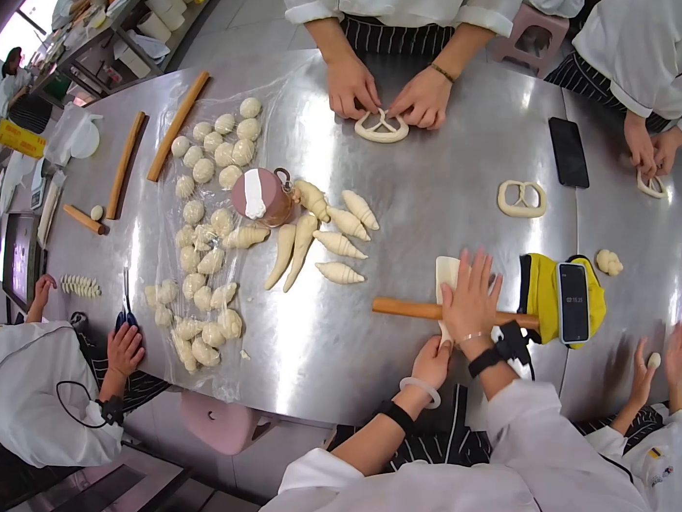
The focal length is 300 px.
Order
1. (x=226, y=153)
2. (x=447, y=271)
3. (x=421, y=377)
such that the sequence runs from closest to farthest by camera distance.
(x=421, y=377)
(x=447, y=271)
(x=226, y=153)

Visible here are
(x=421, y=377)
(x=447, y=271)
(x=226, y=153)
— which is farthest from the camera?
(x=226, y=153)

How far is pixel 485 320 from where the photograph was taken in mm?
430

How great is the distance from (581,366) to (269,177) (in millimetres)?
690

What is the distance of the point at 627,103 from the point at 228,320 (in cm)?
91.7

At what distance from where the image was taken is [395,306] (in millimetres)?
478

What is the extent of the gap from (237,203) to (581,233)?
2.147 ft

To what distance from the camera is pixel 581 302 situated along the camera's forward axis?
0.425m

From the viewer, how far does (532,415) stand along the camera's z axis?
11.25 inches

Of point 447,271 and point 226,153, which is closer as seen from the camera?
point 447,271

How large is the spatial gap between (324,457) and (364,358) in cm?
22.4

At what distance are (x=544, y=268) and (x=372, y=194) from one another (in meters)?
0.349

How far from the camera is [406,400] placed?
37.9cm

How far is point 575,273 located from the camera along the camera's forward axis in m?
0.441

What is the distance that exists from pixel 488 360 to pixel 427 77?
0.492 m

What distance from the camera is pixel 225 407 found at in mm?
825

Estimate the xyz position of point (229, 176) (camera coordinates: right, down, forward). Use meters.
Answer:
(-0.219, -0.152, 0.540)

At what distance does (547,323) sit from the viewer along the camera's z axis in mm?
433

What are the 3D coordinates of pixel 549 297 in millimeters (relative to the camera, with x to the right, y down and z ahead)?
(375, 75, 446)

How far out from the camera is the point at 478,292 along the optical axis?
445 millimetres

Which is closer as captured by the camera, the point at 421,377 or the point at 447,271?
the point at 421,377

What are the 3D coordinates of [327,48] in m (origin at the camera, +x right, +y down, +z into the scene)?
(-0.041, -0.384, 0.460)
